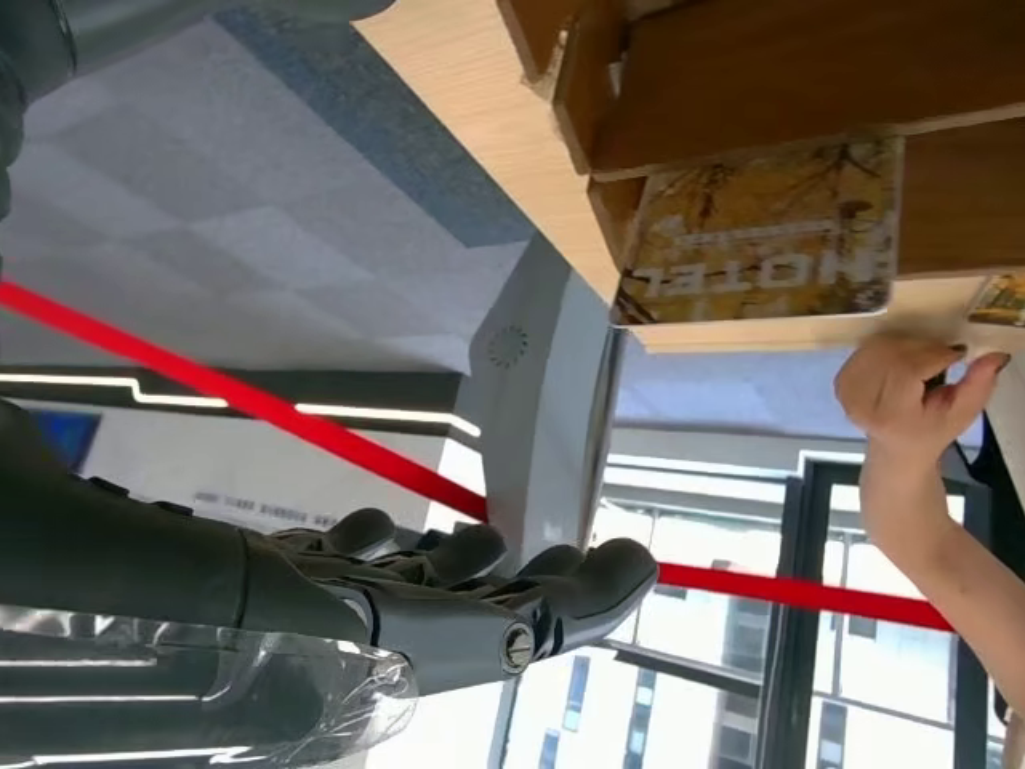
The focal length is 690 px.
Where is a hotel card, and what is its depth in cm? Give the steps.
Position in the image: (761, 229)
Edges: (626, 236), (900, 221)
Size in pixels = sqrt((900 - 626)^2 + (236 - 221)^2) = 274 px
True size ≈ 5.4 cm
Depth = focal length * true size / size in pixels = 690 * 5.4 / 274 = 13.6 cm
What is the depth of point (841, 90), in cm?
14.3
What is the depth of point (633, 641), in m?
3.81
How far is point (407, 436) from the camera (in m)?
3.59
